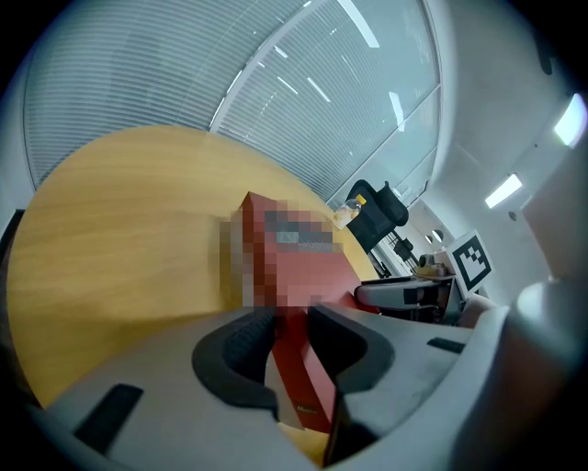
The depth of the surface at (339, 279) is 6 inches.
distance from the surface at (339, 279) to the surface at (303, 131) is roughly 34 inches
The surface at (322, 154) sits 35 inches from the camera.
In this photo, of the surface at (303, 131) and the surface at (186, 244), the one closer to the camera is the surface at (186, 244).
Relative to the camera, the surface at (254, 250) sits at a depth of 5 inches.
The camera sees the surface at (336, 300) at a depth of 5 inches.
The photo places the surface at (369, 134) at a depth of 34 inches.
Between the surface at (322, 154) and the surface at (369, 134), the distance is 18 inches.
